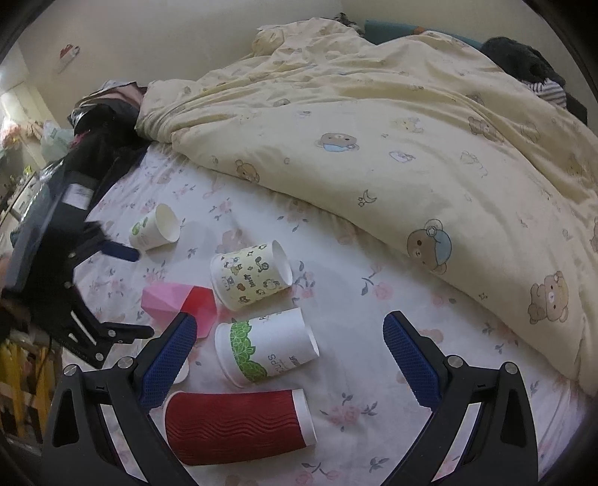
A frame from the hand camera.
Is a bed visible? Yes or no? Yes.
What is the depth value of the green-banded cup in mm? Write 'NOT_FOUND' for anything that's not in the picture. Around 181 millimetres.
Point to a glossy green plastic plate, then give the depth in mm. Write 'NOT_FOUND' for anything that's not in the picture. NOT_FOUND
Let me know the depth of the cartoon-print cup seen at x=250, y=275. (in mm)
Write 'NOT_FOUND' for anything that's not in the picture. Around 224 millimetres.
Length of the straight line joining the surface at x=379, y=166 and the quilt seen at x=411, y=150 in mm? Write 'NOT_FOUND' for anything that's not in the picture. Around 61 millimetres.
